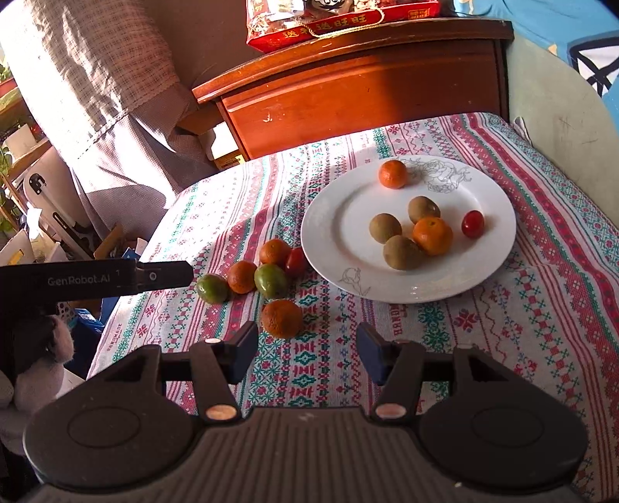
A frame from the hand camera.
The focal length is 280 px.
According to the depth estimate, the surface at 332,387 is 17.9 centimetres from the camera.
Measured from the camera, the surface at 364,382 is 17.5 centimetres away.
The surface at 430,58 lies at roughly 30.2 centimetres from the camera.
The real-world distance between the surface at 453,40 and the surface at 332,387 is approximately 43.9 centimetres.
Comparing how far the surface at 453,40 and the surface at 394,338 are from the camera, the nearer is the surface at 394,338.
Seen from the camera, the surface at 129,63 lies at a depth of 43.5 centimetres.
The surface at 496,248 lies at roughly 19.3 centimetres from the camera.
